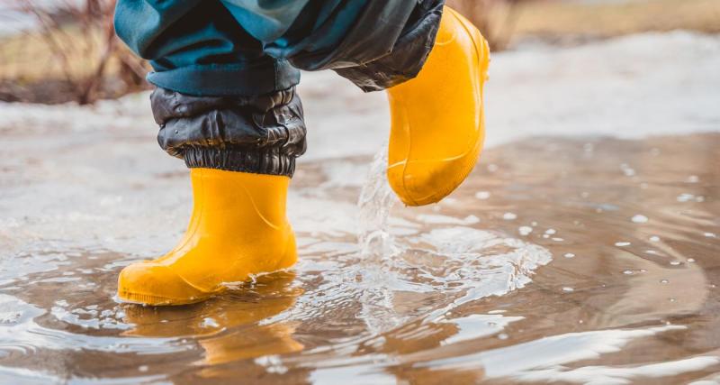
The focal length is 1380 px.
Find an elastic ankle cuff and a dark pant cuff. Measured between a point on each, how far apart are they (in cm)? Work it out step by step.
Elastic ankle cuff: at (241, 160), depth ≈ 120.8 cm
Dark pant cuff: at (229, 79), depth ≈ 118.1 cm
Difference in the image plane ≈ 6.8 cm
Depth difference = 120.8 - 118.1 = 2.7 cm
Straight-line distance = √(difference in the image plane² + depth difference²) = √(6.8² + 2.7²) = 7.3 cm
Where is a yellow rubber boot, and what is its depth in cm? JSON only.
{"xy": [439, 116], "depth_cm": 123.8}
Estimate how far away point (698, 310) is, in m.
1.103
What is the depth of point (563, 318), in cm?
108.9
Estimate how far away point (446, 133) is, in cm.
123.4
